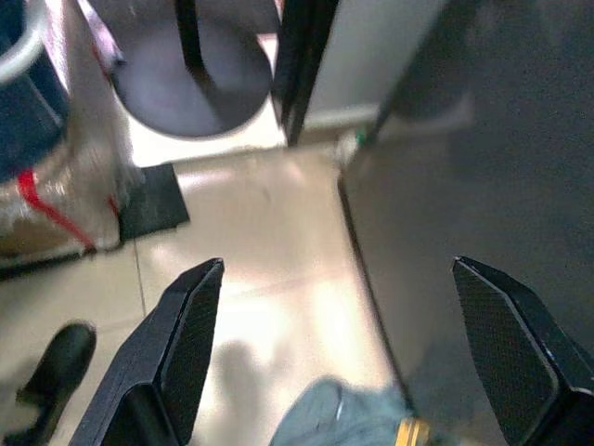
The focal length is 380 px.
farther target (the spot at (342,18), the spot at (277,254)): spot at (277,254)
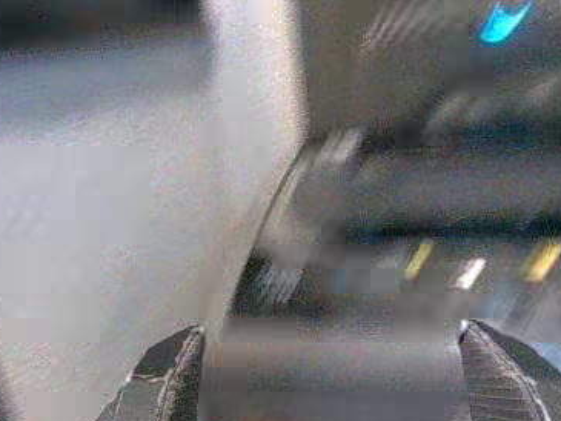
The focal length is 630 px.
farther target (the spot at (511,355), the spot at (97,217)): spot at (97,217)
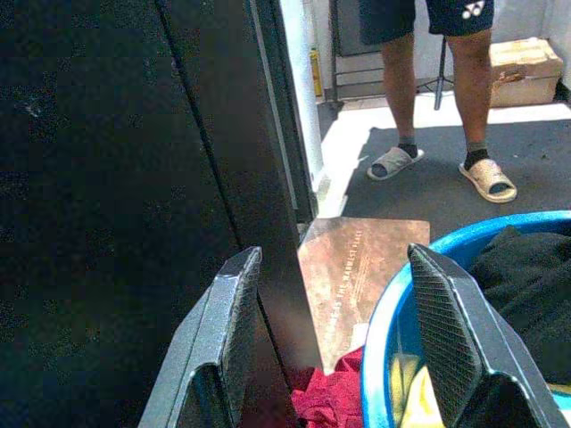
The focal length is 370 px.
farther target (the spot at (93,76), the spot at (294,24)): spot at (294,24)
